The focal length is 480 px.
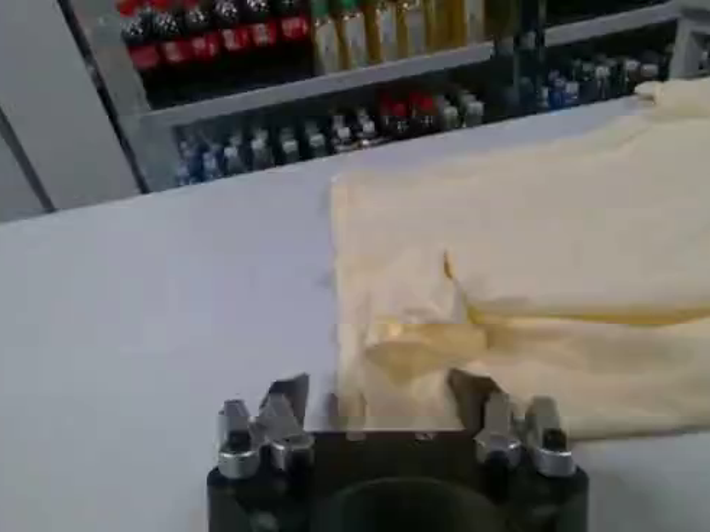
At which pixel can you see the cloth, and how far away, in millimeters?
[584,246], 309 millimeters

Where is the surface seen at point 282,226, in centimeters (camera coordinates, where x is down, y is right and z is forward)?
(-3.3, -6.0, 39.8)

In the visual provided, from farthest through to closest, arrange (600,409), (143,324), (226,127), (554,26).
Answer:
(226,127) → (554,26) → (143,324) → (600,409)

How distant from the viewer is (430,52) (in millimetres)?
1188

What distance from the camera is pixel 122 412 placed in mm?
252

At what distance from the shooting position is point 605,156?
0.409m

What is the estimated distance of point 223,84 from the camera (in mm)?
1170

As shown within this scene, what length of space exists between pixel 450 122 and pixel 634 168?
0.944 meters

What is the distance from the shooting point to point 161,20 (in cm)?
108.6

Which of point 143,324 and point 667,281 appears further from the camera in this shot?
point 143,324

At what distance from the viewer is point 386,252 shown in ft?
1.113

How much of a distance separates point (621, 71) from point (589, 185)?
1137 millimetres

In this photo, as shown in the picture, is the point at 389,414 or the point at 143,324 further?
the point at 143,324

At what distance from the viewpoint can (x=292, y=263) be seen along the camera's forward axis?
34.9 centimetres

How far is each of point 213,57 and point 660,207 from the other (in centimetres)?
106.3

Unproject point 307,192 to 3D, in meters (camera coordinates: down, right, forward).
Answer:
(-0.067, -0.044, 0.442)

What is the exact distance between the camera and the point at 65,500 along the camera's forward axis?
0.694ft

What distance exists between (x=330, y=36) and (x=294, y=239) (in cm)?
92.5
